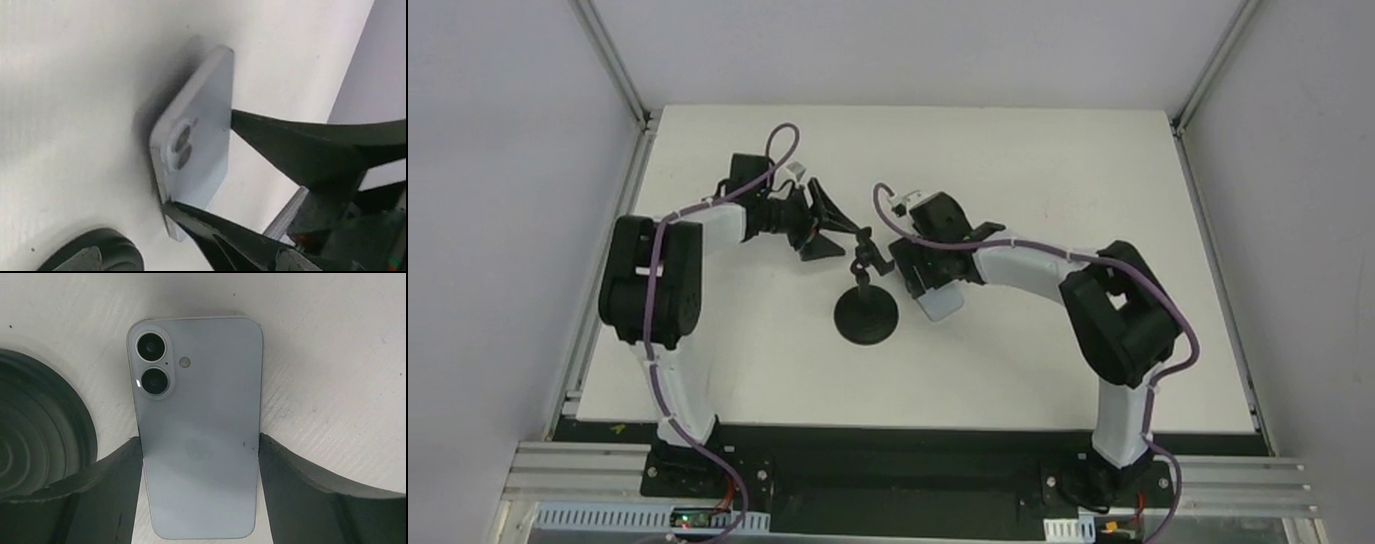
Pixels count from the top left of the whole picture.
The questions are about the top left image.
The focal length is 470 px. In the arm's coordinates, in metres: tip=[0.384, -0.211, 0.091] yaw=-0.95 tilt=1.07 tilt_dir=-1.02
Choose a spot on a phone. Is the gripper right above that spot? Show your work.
Phone: at (192, 144)
Where the gripper would land: (22, 177)
Gap right in the image ≈ 0.097 m
Gap up in the image ≈ -0.065 m, after correcting for the viewing angle (in raw pixels, the point is above the landing spot)
Image right, in the arm's axes = (cos(yaw), sin(yaw)) = (cos(-0.95), sin(-0.95)) = (0.582, -0.813)
Image up, in the arm's axes = (-sin(yaw), cos(yaw)) = (0.813, 0.582)
Move = gap right · image right + gap up · image up = 0.097 · (0.582, -0.813) + (-0.065) · (0.813, 0.582) = (0.004, -0.117) m
Target = tip + move = (0.384, -0.211) + (0.004, -0.117) = (0.388, -0.328) m
Length of the move = √(0.004² + (-0.117)²) = 0.117 m
Lined up (within 0.02 m)? 0.117 ≥ 0.02, so no
